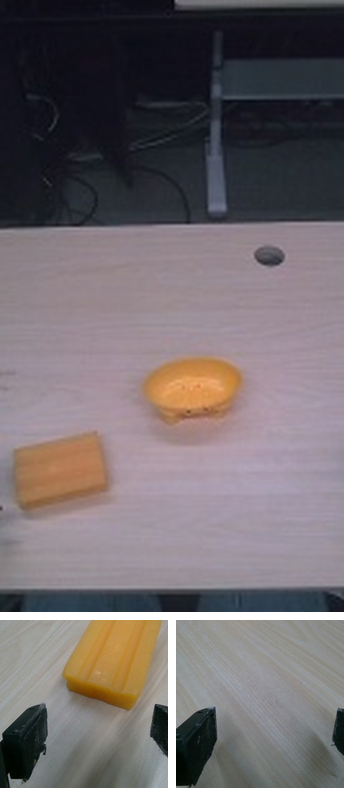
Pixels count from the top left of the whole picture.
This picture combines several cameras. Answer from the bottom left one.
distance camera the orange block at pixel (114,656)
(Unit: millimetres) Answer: 140 millimetres
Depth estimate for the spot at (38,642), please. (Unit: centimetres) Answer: 19.8 centimetres
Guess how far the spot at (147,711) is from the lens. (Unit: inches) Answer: 5.8 inches
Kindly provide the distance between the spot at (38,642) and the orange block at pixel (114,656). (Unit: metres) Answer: 0.112 metres
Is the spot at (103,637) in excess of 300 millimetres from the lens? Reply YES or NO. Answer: NO
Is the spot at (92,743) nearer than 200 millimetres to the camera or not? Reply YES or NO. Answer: YES
